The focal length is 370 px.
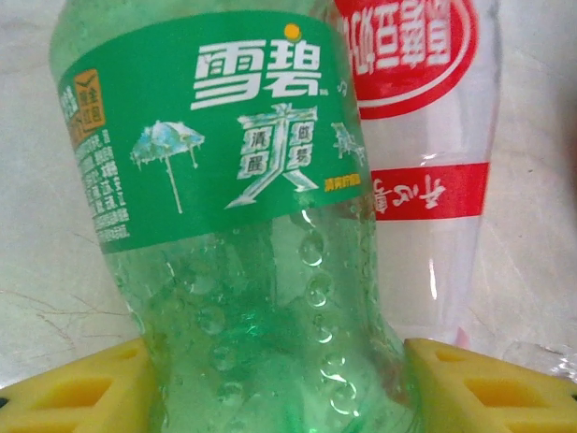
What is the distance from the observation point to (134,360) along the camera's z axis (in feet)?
0.251

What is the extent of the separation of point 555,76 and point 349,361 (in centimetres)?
17.9

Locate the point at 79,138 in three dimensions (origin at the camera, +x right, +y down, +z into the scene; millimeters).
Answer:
(-38, -14, 65)

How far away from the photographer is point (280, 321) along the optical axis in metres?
0.064

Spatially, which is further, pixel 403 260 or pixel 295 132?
pixel 403 260

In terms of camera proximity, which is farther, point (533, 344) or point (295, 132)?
point (533, 344)

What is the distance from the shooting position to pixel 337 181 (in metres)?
0.067

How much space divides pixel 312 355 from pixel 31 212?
0.089m

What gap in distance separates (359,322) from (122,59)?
0.201 feet

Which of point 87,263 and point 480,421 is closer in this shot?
point 480,421

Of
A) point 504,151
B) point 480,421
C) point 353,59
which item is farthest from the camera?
point 504,151

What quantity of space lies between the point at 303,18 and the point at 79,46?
38 millimetres

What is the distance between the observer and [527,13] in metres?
0.167

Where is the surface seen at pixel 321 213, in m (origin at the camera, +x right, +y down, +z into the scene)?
(0.006, 0.000, 0.065)

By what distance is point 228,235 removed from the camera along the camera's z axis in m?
0.061

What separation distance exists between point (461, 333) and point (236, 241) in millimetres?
125

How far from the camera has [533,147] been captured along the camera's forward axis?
16.5 centimetres

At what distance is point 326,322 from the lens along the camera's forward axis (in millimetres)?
66

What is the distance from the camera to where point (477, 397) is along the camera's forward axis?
0.064 metres

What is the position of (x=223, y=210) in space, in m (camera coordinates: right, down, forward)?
(-0.011, -0.001, 0.060)

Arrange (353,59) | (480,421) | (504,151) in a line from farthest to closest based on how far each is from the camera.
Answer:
1. (504,151)
2. (353,59)
3. (480,421)

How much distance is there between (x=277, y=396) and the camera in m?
0.064

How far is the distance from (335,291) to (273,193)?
21mm
